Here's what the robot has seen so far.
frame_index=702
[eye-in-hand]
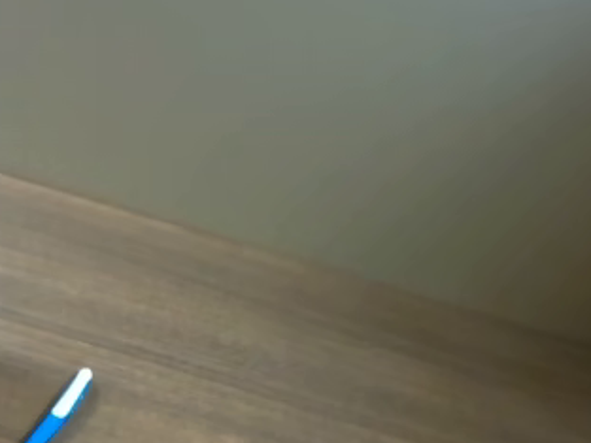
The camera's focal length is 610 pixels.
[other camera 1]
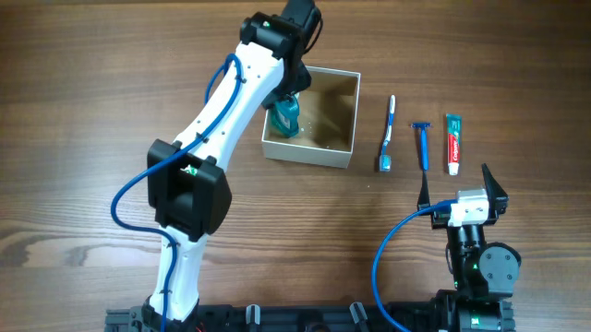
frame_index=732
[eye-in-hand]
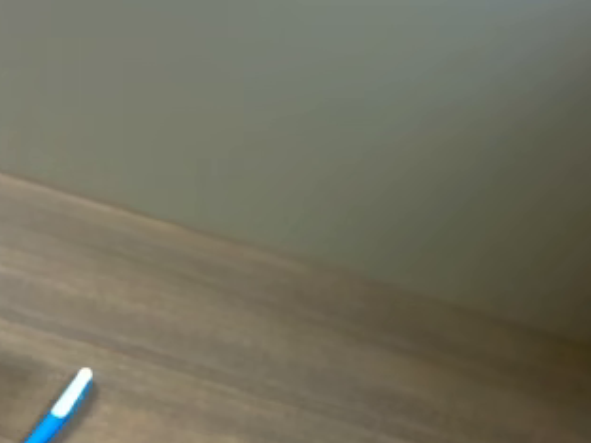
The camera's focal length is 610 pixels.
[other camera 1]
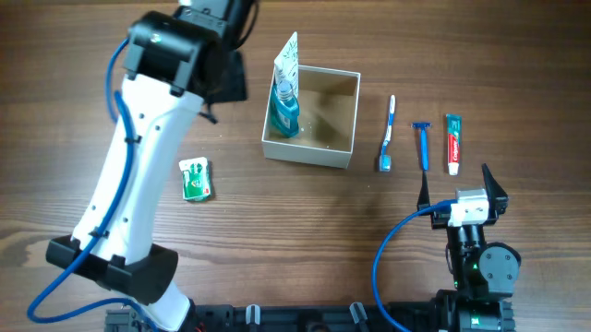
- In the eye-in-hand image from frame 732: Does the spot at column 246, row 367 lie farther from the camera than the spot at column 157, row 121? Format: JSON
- {"value": false}
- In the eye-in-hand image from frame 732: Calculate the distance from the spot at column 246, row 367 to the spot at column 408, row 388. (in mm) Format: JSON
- {"value_mm": 140}
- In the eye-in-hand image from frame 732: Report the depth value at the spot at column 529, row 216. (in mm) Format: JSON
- {"value_mm": 645}
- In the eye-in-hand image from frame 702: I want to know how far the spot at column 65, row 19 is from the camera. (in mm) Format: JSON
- {"value_mm": 537}
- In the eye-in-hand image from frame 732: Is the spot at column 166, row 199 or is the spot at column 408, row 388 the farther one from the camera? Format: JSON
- {"value": "spot at column 166, row 199"}
